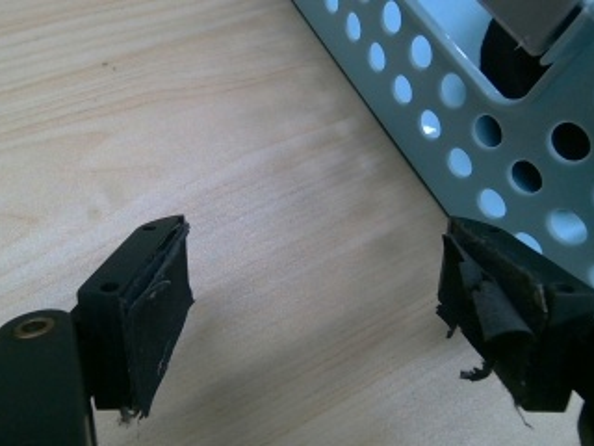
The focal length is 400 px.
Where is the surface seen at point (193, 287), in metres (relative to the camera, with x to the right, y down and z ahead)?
(-0.032, 0.020, 0.123)

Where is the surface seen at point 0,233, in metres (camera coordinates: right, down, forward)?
(-0.092, 0.003, 0.121)

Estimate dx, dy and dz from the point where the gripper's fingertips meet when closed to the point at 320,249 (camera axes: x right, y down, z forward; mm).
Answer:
(2, 1, 19)

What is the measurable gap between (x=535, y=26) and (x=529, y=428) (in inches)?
4.26

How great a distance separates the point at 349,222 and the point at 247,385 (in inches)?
2.42

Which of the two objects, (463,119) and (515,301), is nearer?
(515,301)

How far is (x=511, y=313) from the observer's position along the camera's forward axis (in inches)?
2.82

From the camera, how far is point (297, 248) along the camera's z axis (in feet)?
0.433

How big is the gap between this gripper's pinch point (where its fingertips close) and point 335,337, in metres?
0.029

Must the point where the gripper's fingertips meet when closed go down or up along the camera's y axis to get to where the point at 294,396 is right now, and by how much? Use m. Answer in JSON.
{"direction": "down", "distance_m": 0.042}

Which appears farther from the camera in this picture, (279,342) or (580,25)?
(279,342)

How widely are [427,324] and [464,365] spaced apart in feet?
0.052

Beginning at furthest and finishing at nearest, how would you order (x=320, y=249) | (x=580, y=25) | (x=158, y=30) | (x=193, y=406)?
(x=158, y=30), (x=320, y=249), (x=193, y=406), (x=580, y=25)

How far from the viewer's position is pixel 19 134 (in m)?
0.135

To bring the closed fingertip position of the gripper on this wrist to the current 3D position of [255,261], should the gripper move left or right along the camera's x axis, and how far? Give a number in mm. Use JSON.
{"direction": "left", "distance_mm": 19}

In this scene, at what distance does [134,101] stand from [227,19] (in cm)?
5.6

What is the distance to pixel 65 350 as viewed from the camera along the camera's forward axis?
60 mm

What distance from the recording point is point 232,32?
0.545 ft

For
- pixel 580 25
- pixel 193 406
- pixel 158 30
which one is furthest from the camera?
pixel 158 30

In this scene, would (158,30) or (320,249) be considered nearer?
(320,249)

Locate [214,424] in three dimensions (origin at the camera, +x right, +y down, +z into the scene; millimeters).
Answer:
(-23, 55, 109)

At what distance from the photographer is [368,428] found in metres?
0.113

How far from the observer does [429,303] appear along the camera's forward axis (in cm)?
13.0

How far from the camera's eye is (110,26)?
159 millimetres

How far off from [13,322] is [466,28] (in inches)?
7.76

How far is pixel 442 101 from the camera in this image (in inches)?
4.53

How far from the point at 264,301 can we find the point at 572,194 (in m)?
0.084
